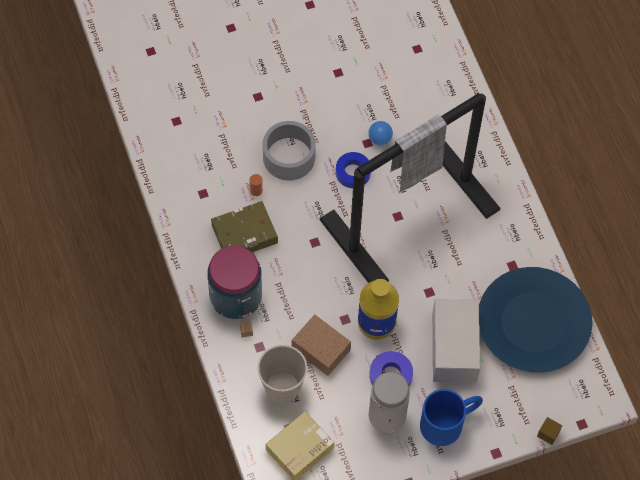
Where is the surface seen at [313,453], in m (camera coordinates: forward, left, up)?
(2.972, 0.010, -0.340)

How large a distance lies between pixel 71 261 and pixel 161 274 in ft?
0.658

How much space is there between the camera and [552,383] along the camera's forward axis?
10.044ft

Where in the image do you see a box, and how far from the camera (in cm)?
(455, 340), 302.4 cm

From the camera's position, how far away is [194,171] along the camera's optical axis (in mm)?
3220

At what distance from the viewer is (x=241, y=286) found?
300.3cm

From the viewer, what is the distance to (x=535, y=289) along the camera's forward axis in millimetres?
3127

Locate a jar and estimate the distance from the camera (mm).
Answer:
[389,402], 2907 mm

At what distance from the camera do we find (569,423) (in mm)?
3032

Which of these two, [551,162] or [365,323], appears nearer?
[365,323]

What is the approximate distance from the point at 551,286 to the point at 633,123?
4.046 feet

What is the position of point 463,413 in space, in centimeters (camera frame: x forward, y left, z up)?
(296.9, -22.9, -27.6)

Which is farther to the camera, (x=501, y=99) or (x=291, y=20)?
(x=501, y=99)

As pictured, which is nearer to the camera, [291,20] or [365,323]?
[365,323]

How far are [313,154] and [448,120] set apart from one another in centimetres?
33.3

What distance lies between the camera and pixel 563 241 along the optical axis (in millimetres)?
4131

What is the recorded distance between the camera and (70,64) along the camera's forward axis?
14.131ft

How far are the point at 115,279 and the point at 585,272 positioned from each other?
103.1cm

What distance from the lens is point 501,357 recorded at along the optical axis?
10.046 feet
